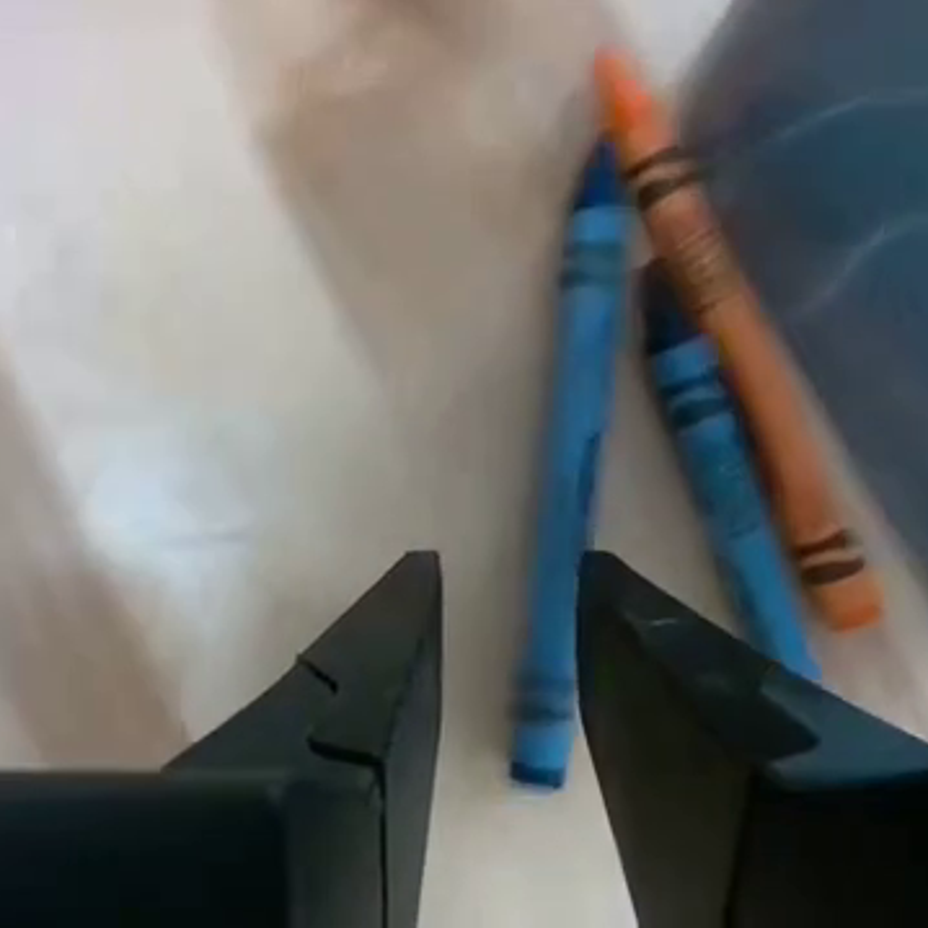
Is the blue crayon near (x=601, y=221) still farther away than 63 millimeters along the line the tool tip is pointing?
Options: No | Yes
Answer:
No
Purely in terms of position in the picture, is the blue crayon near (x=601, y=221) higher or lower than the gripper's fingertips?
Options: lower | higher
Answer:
higher
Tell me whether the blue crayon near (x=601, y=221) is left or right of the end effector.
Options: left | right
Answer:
right
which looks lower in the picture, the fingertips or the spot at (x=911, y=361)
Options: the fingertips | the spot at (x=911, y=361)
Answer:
the fingertips
